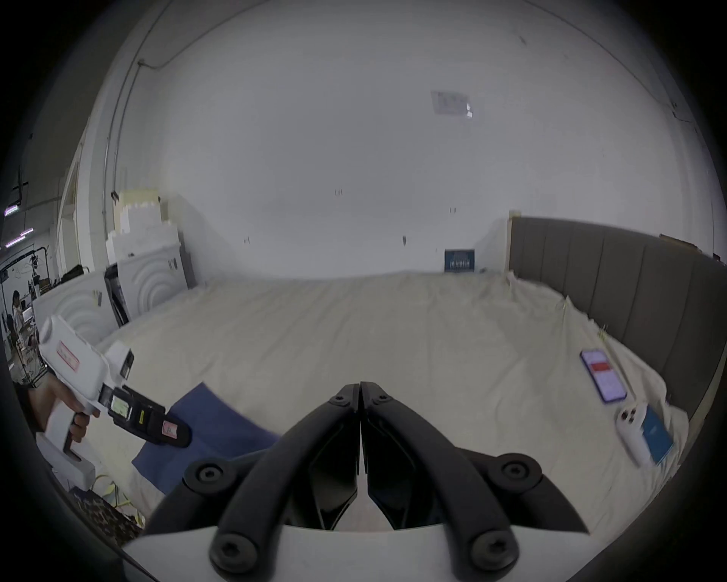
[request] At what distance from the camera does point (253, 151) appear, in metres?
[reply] Somewhere near 1.033 m.
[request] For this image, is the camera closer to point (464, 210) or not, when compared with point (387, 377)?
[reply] Nope
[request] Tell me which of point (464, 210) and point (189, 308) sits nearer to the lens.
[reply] Point (189, 308) is the nearer one.
